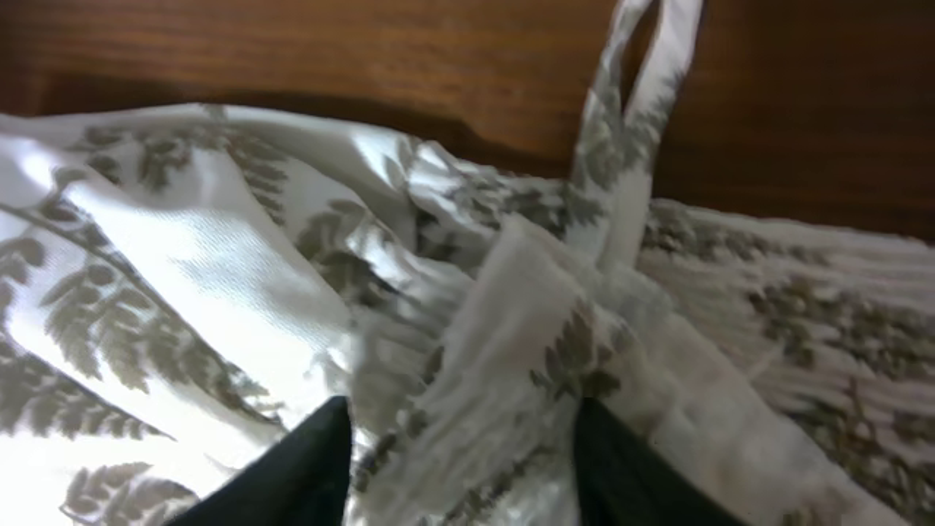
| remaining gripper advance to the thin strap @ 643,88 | 64 mm. |
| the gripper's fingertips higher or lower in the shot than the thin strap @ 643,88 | Lower. |
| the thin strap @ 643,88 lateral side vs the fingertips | Right. |
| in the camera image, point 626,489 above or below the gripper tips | Below. |
